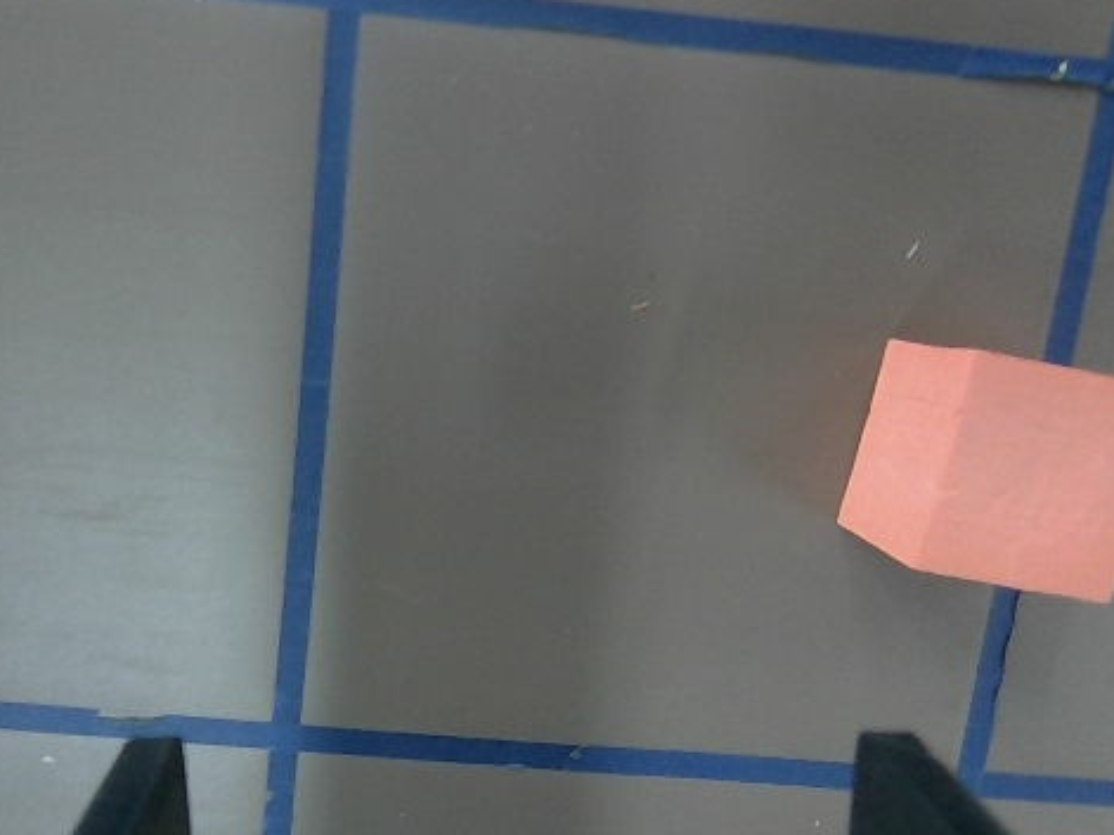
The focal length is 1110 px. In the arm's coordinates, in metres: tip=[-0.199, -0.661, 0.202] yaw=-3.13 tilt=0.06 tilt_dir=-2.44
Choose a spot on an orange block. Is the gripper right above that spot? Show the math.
Orange block: pixel (1004, 469)
Going straight down, the gripper lands at: (457, 502)
Offset right in the picture ≈ 0.151 m
Offset up in the picture ≈ 0.016 m
Picture right, in the arm's axes = (cos(yaw), sin(yaw)) = (cos(-3.13), sin(-3.13)) = (-1.000, -0.012)
Picture up, in the arm's axes = (-sin(yaw), cos(yaw)) = (0.012, -1.000)
Move = offset right * picture right + offset up * picture up = 0.151 * (-1.000, -0.012) + 0.016 * (0.012, -1.000) = (-0.151, -0.018) m
New position = tip + move = (-0.199, -0.661) + (-0.151, -0.018) = (-0.350, -0.679) m
Distance to move = sqrt((-0.151)^2 + (-0.018)^2) = 0.152 m
Lined up (within 0.02 m)? 0.152 >= 0.02, so no
